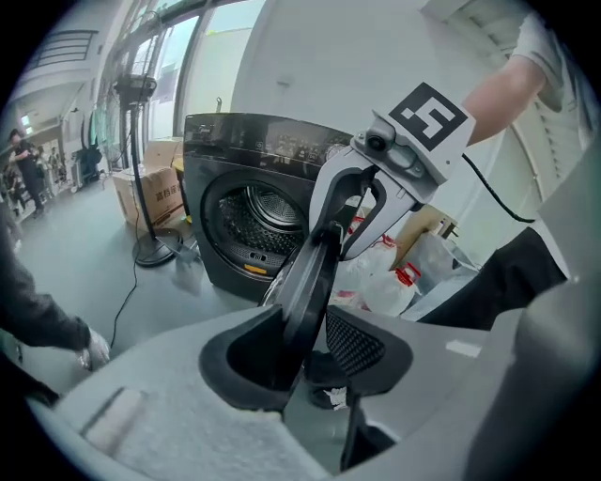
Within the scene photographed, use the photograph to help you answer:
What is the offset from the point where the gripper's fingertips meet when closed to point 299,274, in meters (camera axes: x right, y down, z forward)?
(-0.011, -0.022, 0.009)

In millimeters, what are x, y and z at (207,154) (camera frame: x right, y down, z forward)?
(-281, -247, 339)

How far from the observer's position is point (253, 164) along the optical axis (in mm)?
342

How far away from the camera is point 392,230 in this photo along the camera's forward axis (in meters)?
1.237

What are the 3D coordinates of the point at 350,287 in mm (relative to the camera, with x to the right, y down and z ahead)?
(234, 241, 642)

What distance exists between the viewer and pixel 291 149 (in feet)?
1.017

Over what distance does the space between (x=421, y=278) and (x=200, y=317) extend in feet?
5.431

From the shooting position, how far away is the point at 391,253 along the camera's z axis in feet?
2.933

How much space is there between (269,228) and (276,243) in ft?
0.268

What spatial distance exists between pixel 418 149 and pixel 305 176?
28.1 centimetres

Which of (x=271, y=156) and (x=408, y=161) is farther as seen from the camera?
(x=271, y=156)

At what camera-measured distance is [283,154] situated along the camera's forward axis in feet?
1.046

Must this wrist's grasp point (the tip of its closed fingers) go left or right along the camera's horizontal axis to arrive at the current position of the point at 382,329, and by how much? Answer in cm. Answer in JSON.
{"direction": "right", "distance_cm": 3.1}

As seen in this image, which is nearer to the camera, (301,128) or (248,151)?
(301,128)

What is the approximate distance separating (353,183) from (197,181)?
486mm

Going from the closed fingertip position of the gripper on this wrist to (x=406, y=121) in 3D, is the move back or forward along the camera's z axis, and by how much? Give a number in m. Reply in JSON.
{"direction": "back", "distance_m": 0.022}

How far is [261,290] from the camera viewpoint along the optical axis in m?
0.671

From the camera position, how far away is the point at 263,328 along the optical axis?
72 millimetres

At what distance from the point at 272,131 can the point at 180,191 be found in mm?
1177

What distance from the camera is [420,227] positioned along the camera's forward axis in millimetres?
1132

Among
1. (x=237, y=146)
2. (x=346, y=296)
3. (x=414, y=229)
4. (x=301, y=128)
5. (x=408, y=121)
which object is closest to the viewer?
(x=408, y=121)

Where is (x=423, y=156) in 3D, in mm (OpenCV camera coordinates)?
(107, -72, 93)

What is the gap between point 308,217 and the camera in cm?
42.6

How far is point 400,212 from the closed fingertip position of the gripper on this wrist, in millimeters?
119

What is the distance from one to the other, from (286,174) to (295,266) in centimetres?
29.4

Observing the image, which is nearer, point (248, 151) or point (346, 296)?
point (248, 151)

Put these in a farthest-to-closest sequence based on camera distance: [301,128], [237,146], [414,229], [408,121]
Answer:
[414,229], [237,146], [301,128], [408,121]
